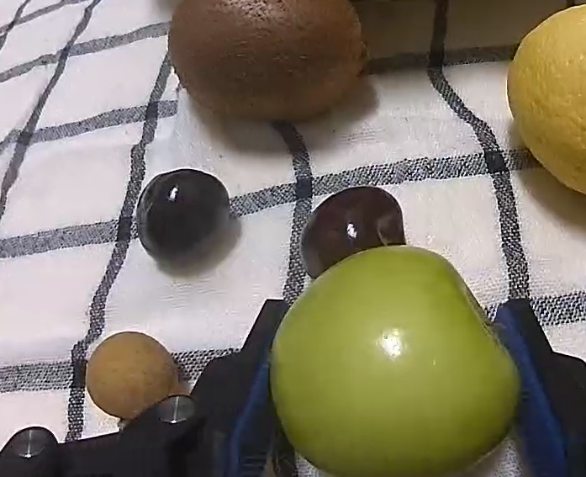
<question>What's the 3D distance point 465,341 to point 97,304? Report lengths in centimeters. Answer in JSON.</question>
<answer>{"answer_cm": 11.0}</answer>
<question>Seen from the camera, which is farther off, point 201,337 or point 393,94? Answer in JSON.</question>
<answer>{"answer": "point 393,94"}</answer>
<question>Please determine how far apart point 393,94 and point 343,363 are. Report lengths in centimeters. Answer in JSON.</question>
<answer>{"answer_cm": 11.4}</answer>
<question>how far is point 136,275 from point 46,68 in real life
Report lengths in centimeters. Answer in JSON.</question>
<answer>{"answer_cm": 13.3}</answer>
